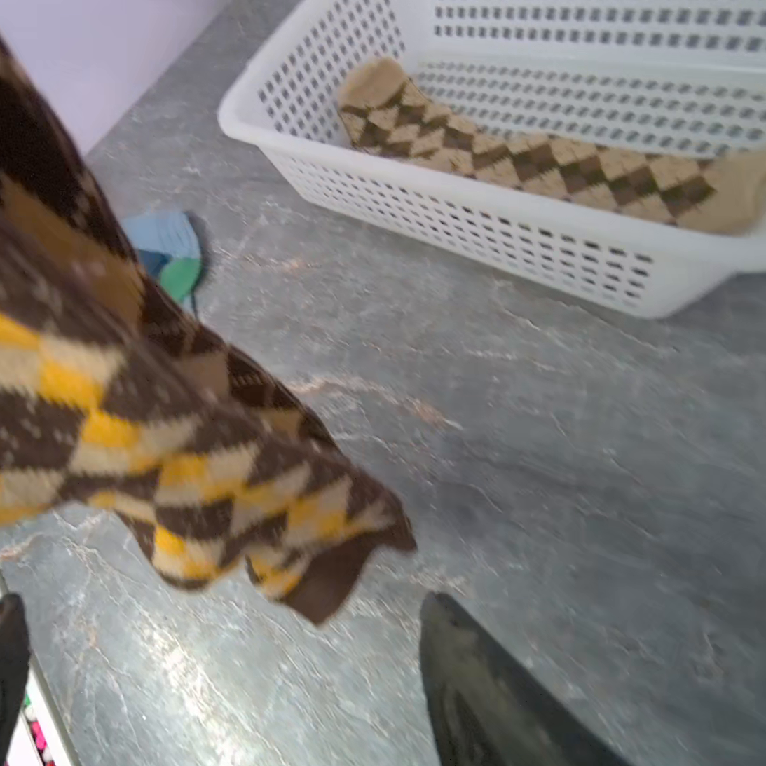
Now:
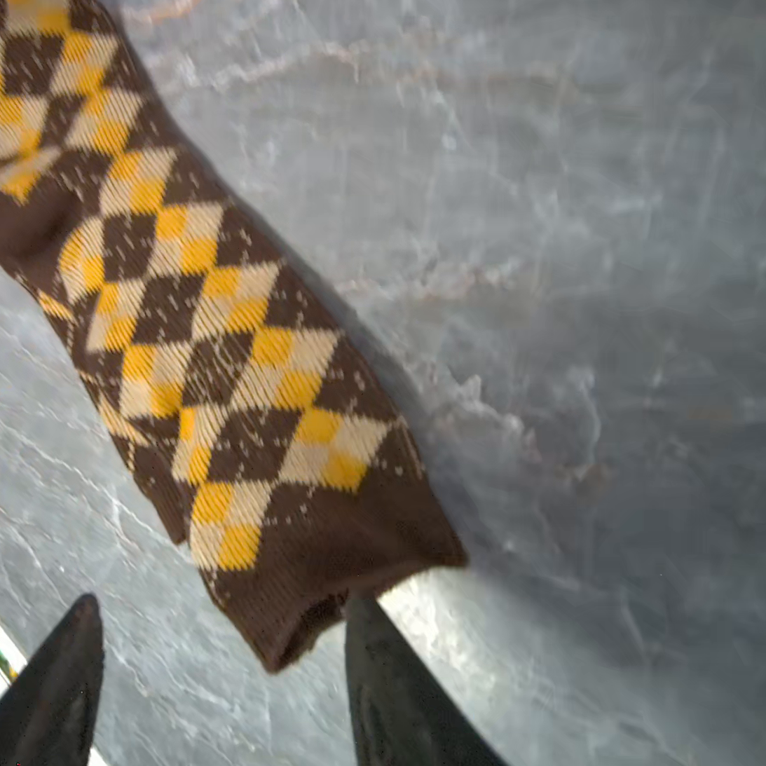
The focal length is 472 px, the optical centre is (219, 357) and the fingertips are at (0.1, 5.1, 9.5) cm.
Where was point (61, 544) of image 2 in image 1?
[149, 696]
